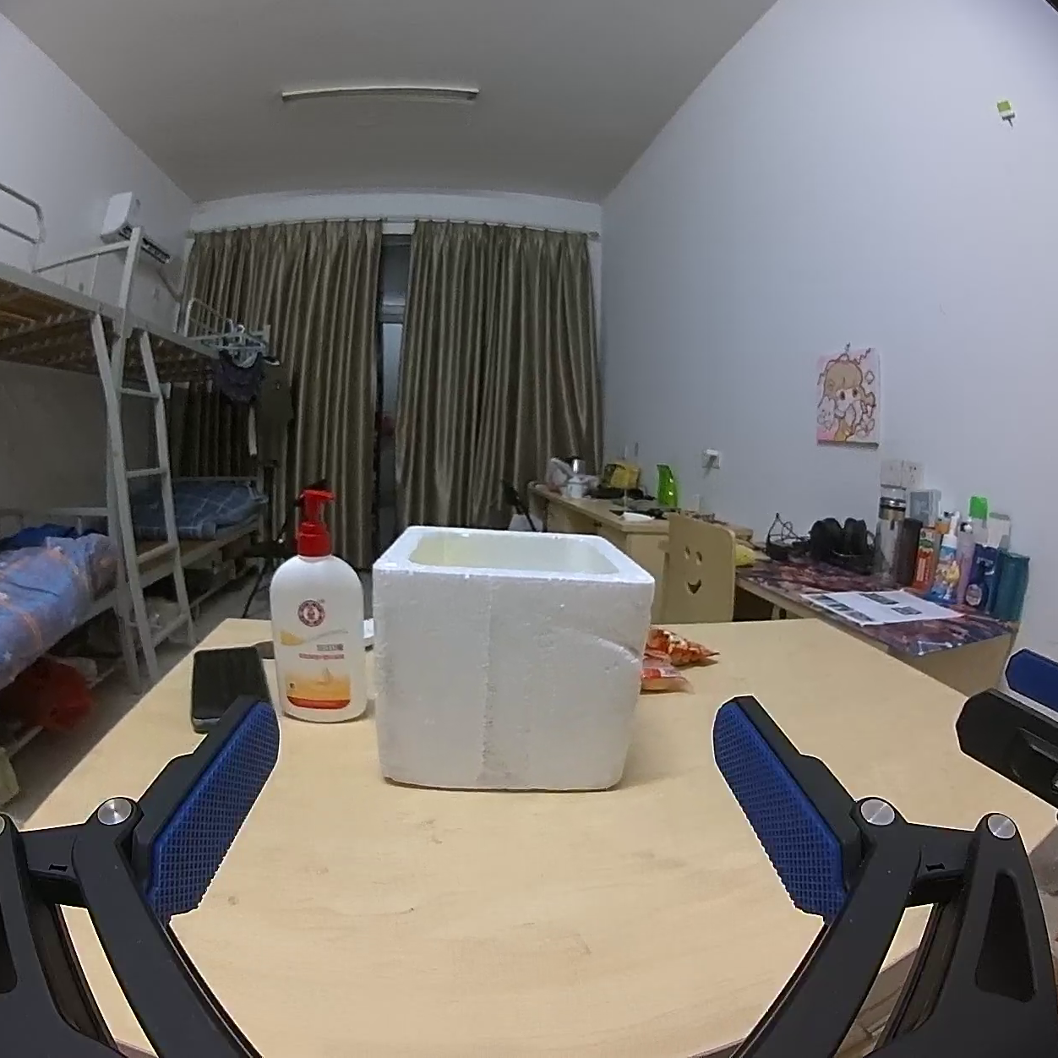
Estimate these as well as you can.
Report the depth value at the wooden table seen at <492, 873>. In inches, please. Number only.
10.3
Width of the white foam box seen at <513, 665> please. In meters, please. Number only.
0.174
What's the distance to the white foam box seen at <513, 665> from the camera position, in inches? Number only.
12.6
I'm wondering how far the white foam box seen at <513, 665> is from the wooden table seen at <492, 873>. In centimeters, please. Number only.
13.1
